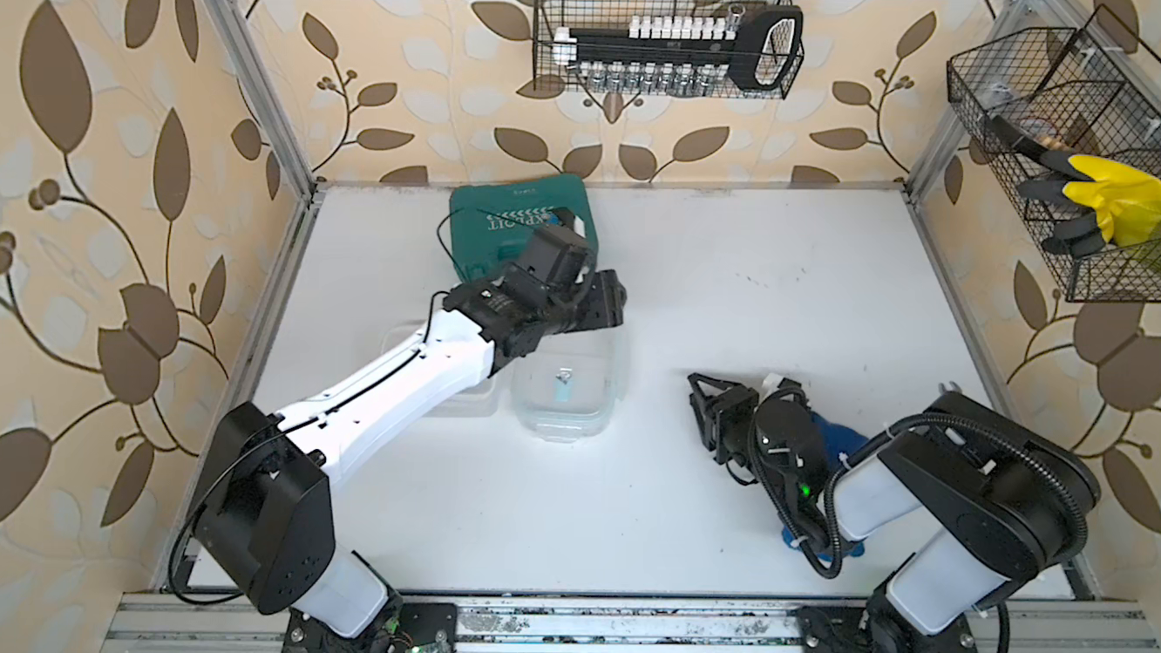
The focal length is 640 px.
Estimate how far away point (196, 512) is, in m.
0.460
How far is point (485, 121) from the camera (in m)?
1.154
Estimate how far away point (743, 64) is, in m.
0.867
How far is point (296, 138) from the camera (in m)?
1.191
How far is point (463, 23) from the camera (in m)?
1.006
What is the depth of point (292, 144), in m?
1.181
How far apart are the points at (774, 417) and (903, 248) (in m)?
0.589
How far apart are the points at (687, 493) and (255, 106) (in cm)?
93.2
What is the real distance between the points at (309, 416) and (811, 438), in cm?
50.9
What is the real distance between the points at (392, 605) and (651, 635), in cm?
30.9
